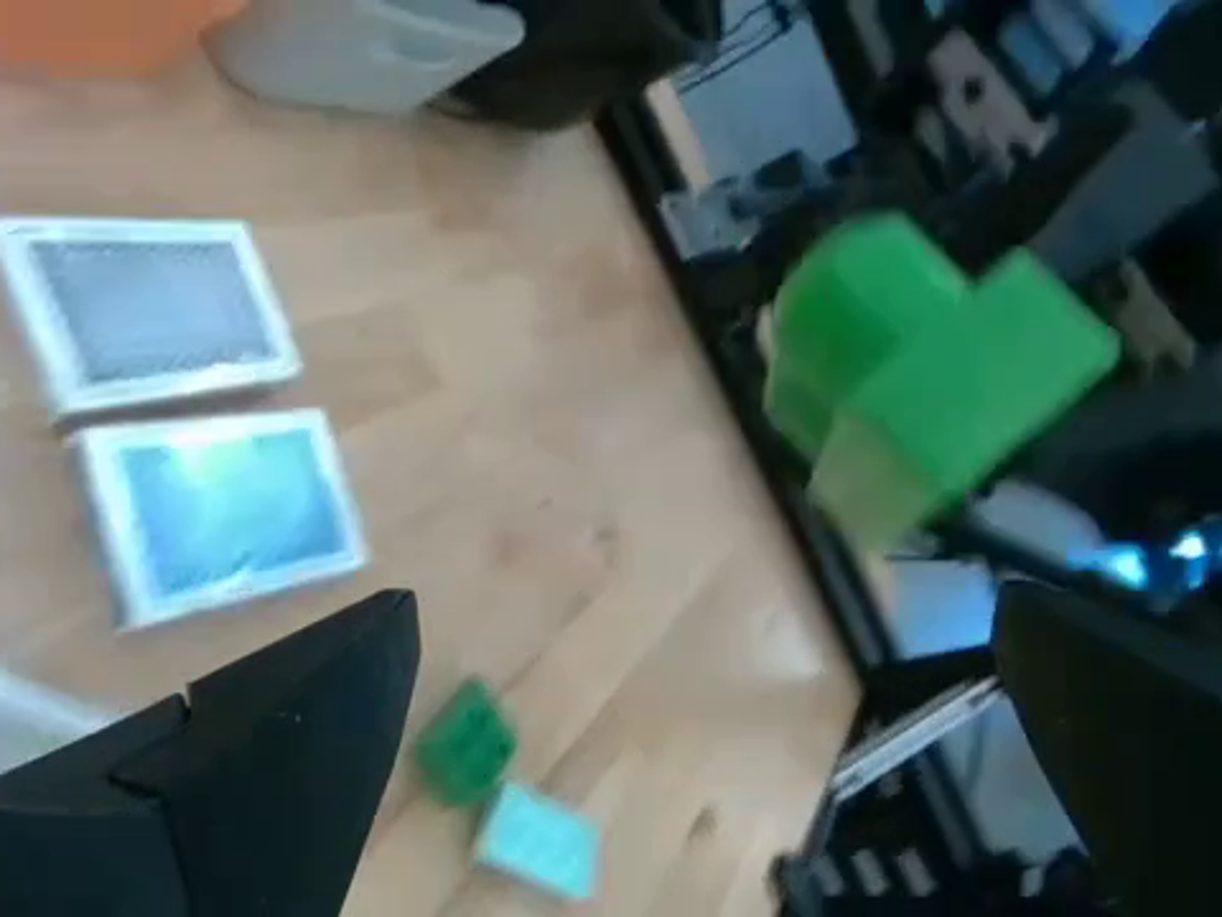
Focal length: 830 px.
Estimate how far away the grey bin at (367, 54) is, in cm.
38.7
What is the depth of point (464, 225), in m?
0.471
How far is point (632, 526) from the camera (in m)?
0.511
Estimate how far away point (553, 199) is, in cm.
55.5
